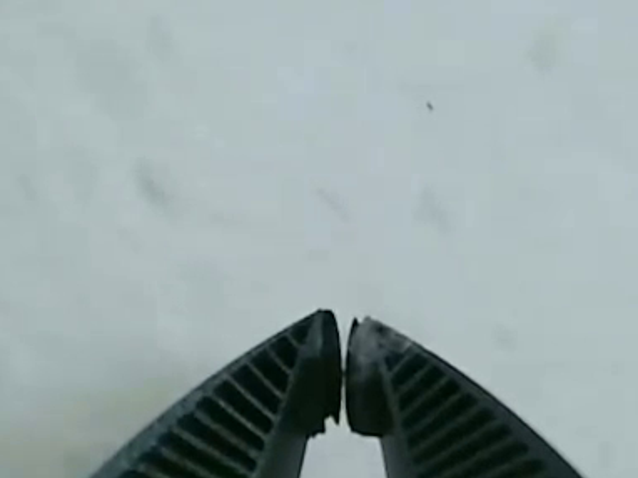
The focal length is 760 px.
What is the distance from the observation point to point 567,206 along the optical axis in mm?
194

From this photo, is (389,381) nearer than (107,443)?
Yes

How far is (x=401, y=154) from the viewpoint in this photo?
0.624 feet

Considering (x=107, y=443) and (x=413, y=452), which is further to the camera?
(x=107, y=443)

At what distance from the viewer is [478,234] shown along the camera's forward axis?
18.8 centimetres

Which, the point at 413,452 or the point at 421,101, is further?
the point at 421,101

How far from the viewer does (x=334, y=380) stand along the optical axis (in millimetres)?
130

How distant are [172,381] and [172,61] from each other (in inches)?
3.12

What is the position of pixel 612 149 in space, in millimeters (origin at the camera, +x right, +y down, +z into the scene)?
(79, -24, 201)

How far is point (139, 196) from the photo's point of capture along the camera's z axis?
18.0cm

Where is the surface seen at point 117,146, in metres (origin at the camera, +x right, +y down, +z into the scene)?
(-0.047, -0.022, 0.184)

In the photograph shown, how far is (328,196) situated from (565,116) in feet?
0.231

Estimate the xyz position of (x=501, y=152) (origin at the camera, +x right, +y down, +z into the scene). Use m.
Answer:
(0.048, -0.022, 0.195)

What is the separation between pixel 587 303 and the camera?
0.186 m

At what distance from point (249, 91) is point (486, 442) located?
0.118 m

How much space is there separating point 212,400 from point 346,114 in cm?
10.0

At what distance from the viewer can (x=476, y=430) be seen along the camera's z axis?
0.336 feet

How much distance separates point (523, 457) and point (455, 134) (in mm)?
112

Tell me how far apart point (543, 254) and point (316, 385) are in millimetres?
88

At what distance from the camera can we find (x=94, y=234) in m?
0.176

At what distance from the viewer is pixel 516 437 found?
3.93 inches
